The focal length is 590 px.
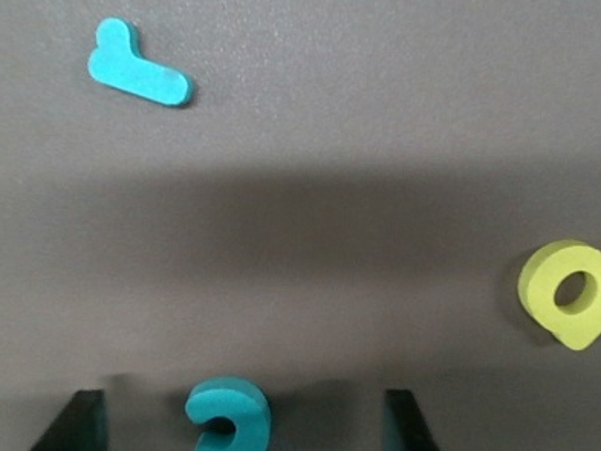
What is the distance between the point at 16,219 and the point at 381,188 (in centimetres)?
9.7

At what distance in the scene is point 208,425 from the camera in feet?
0.55

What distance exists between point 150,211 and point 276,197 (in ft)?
0.11

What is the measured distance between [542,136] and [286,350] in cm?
8.8

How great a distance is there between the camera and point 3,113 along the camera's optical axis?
0.488 ft

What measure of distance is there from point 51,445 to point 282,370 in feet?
0.20

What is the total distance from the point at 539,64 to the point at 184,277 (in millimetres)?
108

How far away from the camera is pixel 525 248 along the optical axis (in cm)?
16.0

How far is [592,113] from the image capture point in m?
0.15

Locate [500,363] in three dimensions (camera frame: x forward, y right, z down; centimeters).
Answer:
(16.6, 5.5, 3.7)

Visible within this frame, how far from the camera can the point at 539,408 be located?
0.555ft

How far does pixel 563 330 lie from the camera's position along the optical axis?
0.517ft

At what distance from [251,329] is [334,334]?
0.02 metres

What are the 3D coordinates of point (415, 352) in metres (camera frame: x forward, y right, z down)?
(0.165, 0.031, 0.034)

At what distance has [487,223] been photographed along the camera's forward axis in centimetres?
15.8

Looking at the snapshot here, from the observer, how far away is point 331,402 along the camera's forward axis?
167 millimetres

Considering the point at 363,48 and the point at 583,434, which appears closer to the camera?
the point at 363,48

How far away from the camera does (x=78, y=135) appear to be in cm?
15.1

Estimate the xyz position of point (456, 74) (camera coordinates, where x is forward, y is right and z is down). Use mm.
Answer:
(151, 40, -39)

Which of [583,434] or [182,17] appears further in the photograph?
[583,434]
